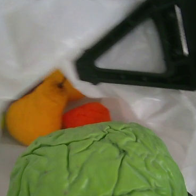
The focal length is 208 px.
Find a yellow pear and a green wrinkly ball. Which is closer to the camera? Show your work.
Yellow pear: at (37, 111), depth: about 22.9 cm
Green wrinkly ball: at (98, 183), depth: about 6.8 cm
Depths: 6.8 < 22.9
Answer: green wrinkly ball
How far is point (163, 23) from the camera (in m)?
0.126
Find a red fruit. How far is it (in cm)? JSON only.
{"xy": [85, 114], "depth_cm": 25.5}
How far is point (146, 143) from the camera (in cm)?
7.9
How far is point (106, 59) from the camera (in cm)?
14.5
